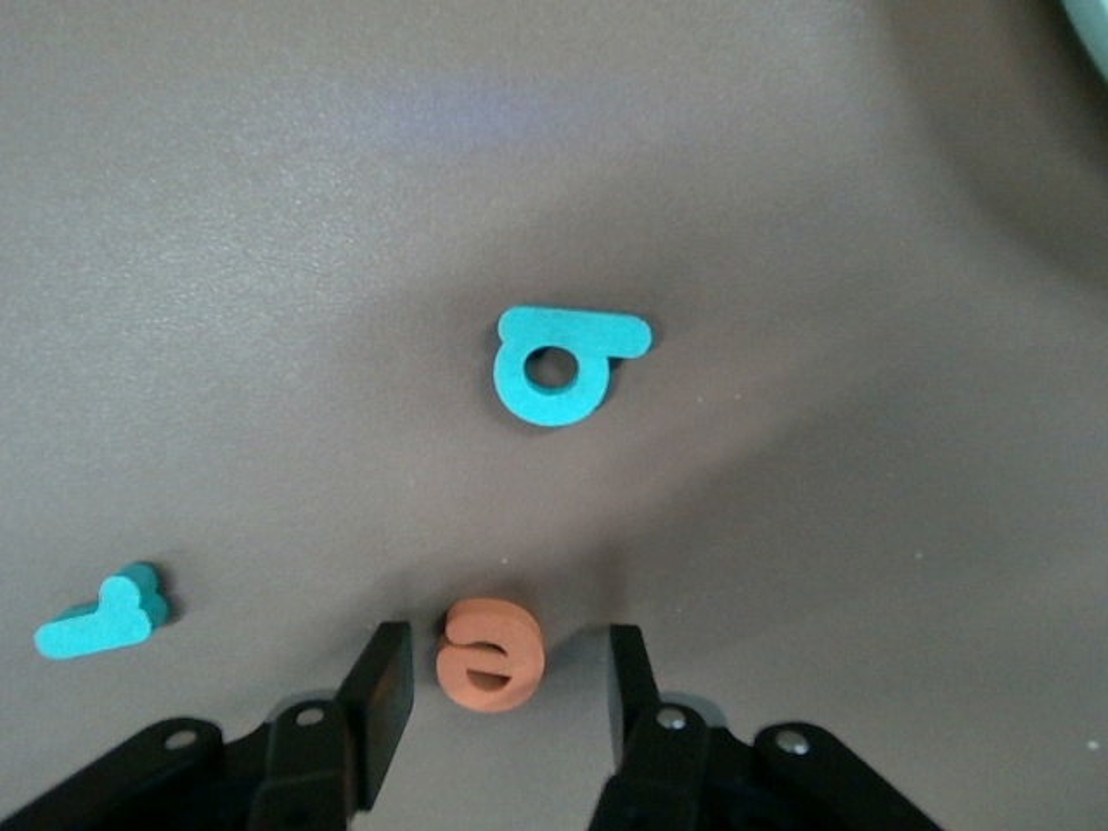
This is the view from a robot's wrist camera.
I'd like to know the width of the orange letter @ <490, 662>.
Answer:
About 2.4 centimetres, judging by the image.
How far is the orange letter @ <490, 662> from where the picture was taken?
Answer:
Roughly 15.5 centimetres.
